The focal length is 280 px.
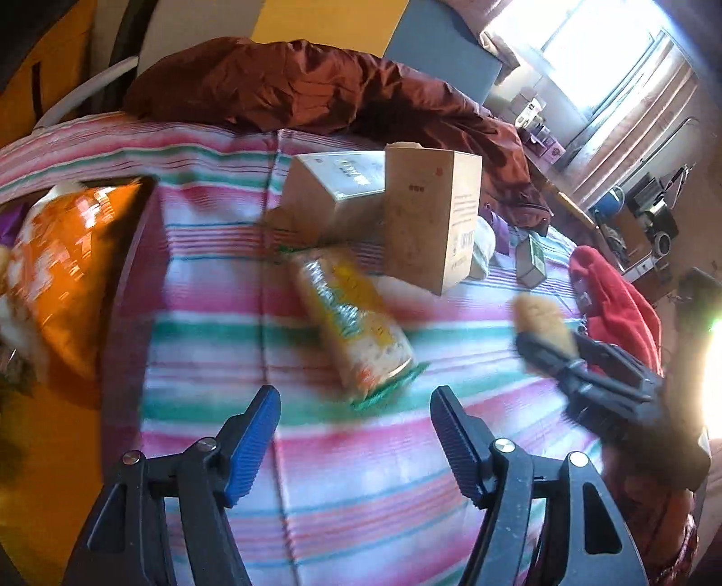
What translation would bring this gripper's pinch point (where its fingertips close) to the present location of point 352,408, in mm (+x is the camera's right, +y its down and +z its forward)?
(-1, 19, 21)

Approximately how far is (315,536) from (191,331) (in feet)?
0.422

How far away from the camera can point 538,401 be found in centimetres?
21.9

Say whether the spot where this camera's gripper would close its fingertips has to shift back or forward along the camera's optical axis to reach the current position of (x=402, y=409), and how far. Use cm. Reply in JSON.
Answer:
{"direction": "forward", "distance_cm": 3.3}

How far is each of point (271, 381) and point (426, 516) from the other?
12.5 centimetres

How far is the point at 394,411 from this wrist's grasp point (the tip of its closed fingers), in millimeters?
46

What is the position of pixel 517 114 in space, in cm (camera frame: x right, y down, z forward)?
(64.8, -79.9, 75.0)

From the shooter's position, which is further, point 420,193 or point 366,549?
point 420,193

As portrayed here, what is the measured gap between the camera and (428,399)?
0.571ft

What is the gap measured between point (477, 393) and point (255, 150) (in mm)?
294

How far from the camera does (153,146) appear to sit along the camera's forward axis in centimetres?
18.2

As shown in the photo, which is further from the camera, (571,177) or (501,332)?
(571,177)

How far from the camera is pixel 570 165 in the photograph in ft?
3.193

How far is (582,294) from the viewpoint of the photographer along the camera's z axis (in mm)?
364

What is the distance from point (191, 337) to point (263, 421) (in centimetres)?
7.3

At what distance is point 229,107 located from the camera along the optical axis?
199mm

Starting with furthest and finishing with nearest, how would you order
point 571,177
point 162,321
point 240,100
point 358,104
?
point 571,177, point 358,104, point 240,100, point 162,321

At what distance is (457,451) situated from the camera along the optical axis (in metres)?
0.081

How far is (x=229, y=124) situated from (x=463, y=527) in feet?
1.362

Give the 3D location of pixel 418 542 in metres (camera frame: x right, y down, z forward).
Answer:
(0.038, 0.138, 0.123)

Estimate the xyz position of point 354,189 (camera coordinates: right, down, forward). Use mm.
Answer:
(0, -80, 166)

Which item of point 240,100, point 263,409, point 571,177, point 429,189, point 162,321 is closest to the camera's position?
point 263,409

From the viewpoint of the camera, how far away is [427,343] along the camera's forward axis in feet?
0.644

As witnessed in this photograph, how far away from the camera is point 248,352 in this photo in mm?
142

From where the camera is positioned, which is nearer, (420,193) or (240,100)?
(420,193)

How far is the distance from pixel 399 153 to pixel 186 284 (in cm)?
15.5

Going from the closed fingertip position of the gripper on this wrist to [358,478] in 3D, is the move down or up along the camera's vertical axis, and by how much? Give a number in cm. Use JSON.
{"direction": "down", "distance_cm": 5.5}
